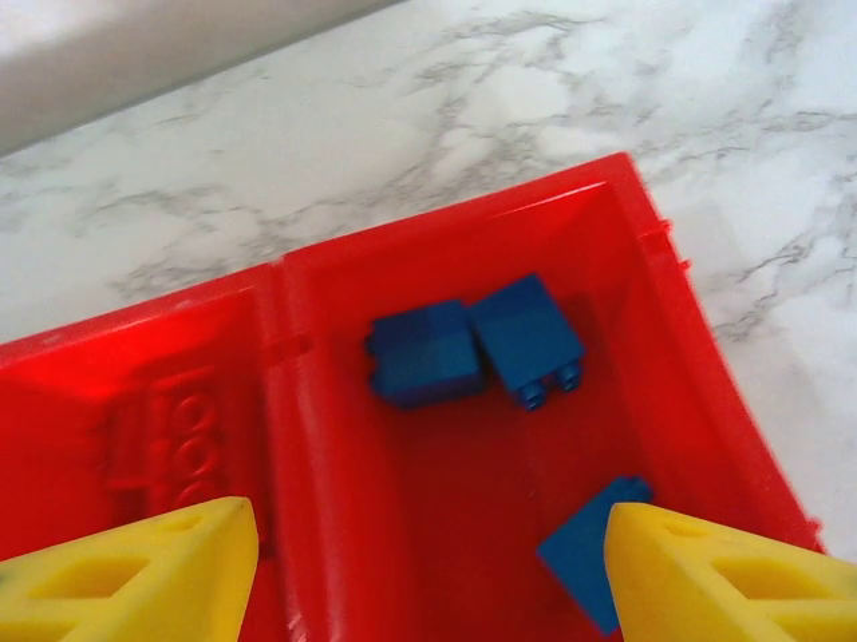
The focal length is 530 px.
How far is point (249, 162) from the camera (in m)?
0.30
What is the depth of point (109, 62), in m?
0.34
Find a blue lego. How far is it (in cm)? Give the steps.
Pixel: (533, 348)
Opposite edges: (501, 289), (552, 381)
Span in pixels = √((552 - 501)² + (381 - 289)²) = 105 px
Physical span ≈ 4.0 cm
Distance from the camera = focal length × physical span / span in pixels = 530 × 4.0 / 105 = 20.2 cm
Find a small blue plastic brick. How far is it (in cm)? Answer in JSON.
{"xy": [572, 551], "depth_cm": 16.9}
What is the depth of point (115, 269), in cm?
29.4
